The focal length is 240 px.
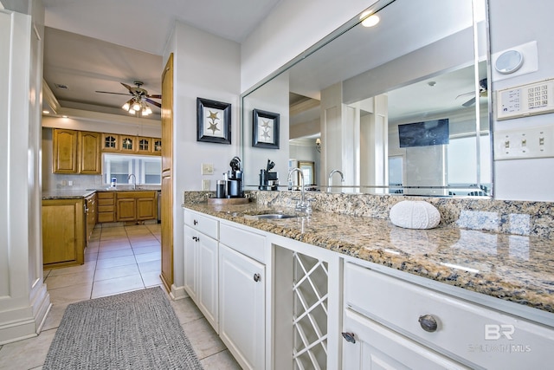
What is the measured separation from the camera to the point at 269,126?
7.60 ft

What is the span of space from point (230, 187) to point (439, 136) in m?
1.67

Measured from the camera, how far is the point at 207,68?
235 cm

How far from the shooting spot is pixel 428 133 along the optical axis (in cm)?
114

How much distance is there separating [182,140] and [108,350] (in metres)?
1.62

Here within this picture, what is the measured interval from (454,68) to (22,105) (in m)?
2.62

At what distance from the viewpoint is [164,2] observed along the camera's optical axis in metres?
1.96

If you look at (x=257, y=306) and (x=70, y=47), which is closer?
(x=257, y=306)

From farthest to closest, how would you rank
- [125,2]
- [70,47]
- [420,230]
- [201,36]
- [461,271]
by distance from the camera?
[70,47] → [201,36] → [125,2] → [420,230] → [461,271]

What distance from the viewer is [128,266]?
3.01 meters

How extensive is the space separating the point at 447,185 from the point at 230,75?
221 centimetres

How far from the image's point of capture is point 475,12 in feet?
3.09

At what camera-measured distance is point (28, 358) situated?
1.44 m

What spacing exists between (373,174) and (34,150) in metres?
2.43

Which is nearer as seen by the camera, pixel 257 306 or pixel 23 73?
pixel 257 306

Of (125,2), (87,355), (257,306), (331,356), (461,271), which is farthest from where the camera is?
(125,2)

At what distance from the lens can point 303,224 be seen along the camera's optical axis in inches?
41.4

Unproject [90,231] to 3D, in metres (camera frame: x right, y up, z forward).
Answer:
(-3.34, -0.84, 4.29)

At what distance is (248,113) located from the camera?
8.23 feet

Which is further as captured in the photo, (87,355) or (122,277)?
(122,277)

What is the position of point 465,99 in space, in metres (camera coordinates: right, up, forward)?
(0.79, 0.36, 1.00)

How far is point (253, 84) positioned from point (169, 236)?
5.51 feet

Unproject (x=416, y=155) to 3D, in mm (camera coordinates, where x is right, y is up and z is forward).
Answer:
(688, 145, 1180)
